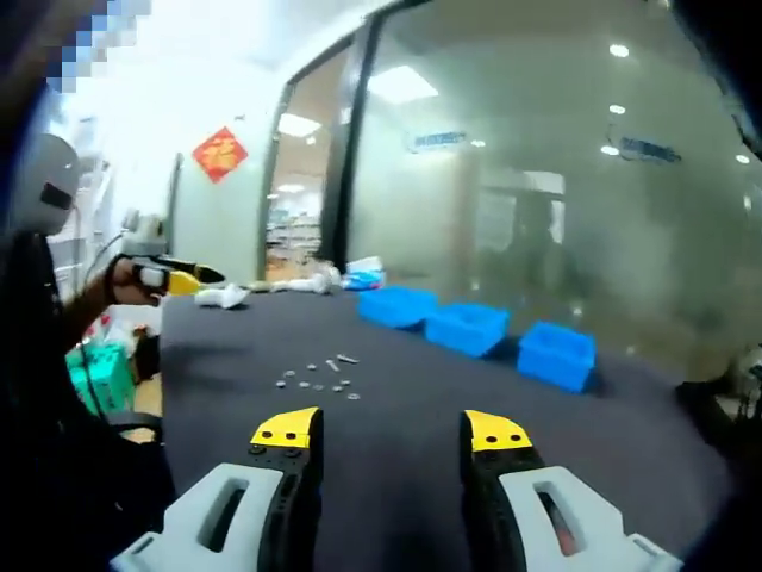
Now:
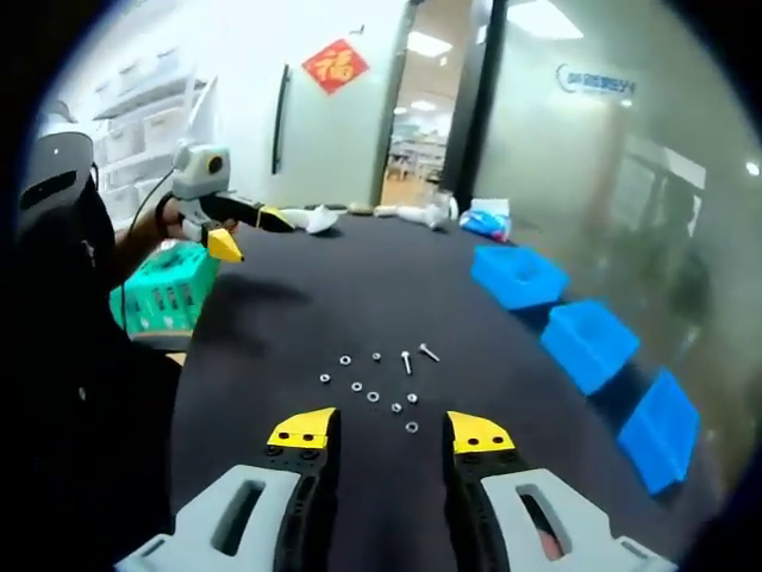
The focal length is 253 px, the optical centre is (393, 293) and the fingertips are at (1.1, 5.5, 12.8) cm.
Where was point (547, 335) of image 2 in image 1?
[430, 332]
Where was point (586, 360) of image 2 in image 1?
[468, 334]
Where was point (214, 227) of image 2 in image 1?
[173, 271]
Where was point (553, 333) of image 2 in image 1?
[434, 328]
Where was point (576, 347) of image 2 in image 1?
[457, 329]
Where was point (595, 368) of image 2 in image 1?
[478, 336]
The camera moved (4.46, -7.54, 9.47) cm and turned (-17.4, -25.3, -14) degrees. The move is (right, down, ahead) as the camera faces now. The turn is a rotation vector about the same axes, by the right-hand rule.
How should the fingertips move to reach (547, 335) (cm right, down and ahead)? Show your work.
Match in image 1: (430, 332)
Lens distortion: too large to triangulate
Depth by eye ~ 28.8 cm
Right of the camera ~ 20.3 cm
Down from the camera ~ 5.5 cm
From the fingertips = (right, down, depth) - fingertips = (20.3, 5.5, 28.8) - (1.1, 5.5, 12.8) = (19.2, 0.0, 16.0) cm
Would closing now pinch that exact spot? no
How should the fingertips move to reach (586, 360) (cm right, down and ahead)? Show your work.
Match in image 1: (468, 334)
Lens distortion: too large to triangulate
Depth by eye ~ 22.5 cm
Right of the camera ~ 22.6 cm
Down from the camera ~ 7.8 cm
From the fingertips = (right, down, depth) - fingertips = (22.6, 7.8, 22.5) - (1.1, 5.5, 12.8) = (21.5, 2.3, 9.7) cm
Would closing now pinch that exact spot? no
